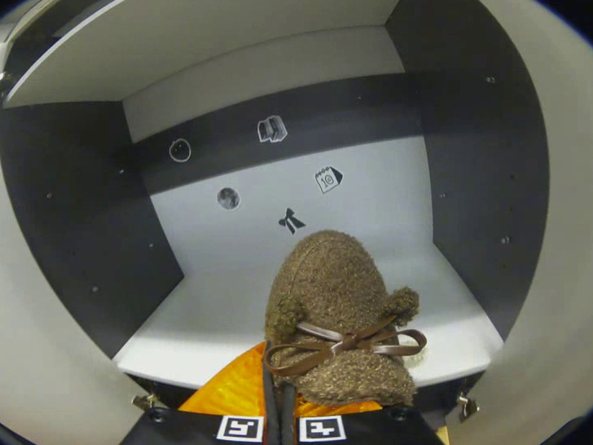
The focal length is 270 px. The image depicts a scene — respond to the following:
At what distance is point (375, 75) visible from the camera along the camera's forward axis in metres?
0.321

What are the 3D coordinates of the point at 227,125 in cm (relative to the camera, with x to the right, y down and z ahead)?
(-10.6, -17.5, 37.5)

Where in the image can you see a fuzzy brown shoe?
(336,308)

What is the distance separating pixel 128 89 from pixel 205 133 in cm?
18.3

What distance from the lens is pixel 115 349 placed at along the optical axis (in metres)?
0.267

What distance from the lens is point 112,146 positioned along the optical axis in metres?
0.346

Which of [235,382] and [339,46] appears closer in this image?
[235,382]

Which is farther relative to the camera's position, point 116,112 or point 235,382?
point 116,112

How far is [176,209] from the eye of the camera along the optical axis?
0.439m

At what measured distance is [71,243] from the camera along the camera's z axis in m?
0.247

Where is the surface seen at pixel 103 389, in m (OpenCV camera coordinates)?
(-0.256, 0.251, 0.201)

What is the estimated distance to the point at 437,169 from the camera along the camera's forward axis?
0.328m

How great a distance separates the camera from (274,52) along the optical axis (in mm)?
322

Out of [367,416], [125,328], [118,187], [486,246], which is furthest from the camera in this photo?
[118,187]

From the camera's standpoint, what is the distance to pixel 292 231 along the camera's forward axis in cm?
43.2

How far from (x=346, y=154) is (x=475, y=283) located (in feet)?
0.887

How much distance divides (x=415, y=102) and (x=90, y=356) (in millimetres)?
617

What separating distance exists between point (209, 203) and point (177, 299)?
0.205 m
